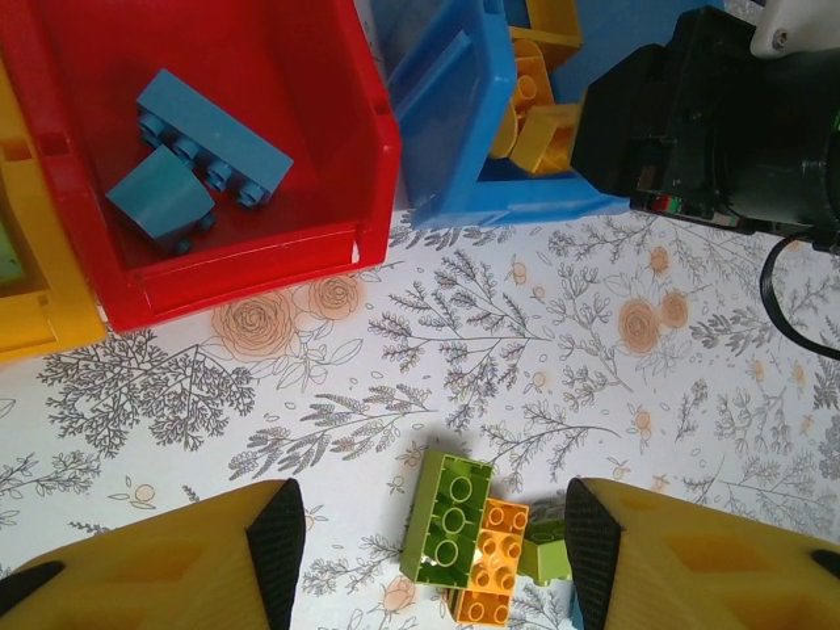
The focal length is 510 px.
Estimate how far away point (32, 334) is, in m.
0.180
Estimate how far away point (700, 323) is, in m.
0.391
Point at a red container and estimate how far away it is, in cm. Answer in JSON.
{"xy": [286, 66], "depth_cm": 25.8}
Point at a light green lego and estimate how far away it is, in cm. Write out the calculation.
Pixel: (453, 486)
Edge pixels: (431, 585), (459, 458)
Apparent size = sqrt((459 - 431)**2 + (585 - 458)**2) = 130 px
True size ~ 6.3 cm
Depth = focal length * true size / apparent size = 510 * 6.3 / 130 = 24.7 cm
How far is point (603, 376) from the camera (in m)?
0.342
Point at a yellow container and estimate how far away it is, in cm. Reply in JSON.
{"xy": [47, 309], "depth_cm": 17.6}
